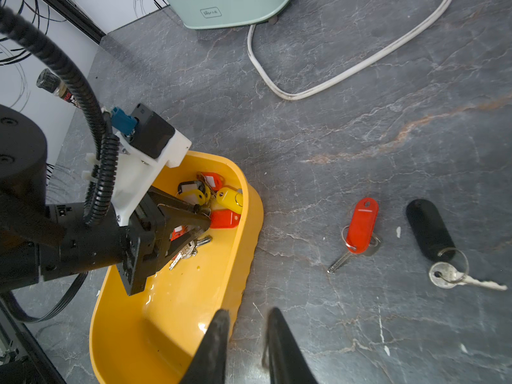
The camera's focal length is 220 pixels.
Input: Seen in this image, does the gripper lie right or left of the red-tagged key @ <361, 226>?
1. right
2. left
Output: 2
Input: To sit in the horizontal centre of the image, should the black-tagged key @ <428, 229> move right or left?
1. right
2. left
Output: 2
